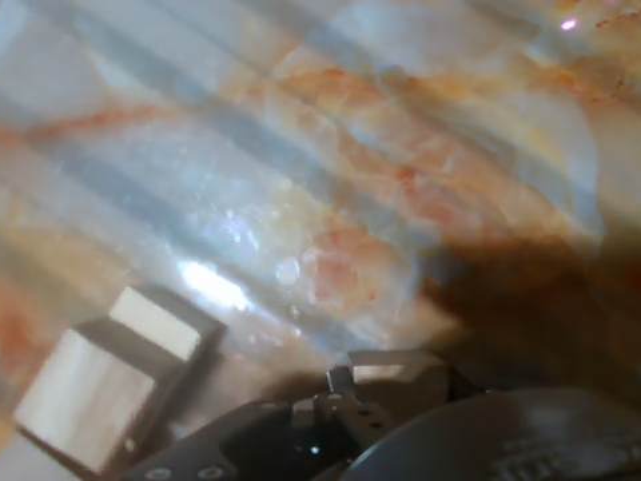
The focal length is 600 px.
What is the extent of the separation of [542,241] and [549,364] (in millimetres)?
44

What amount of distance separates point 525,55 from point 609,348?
109 millimetres

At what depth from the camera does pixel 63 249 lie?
22.2 cm

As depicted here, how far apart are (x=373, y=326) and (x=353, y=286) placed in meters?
0.016

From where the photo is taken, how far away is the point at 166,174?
0.732 ft

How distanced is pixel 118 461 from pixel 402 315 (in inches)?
4.23

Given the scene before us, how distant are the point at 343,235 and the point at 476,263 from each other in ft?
0.160

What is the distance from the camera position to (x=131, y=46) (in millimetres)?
225

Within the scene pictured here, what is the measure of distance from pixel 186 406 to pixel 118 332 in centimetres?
5.3

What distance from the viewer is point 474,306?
0.725ft

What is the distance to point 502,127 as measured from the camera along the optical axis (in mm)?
224

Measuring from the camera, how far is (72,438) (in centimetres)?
16.2

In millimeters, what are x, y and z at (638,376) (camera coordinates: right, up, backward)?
(112, -48, -220)

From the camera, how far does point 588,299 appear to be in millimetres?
221

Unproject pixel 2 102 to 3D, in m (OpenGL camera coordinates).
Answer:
(-0.121, 0.052, -0.224)

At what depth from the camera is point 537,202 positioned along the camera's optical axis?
0.731ft

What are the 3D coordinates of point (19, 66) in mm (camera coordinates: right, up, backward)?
(-114, 66, -225)

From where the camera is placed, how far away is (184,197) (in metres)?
0.223
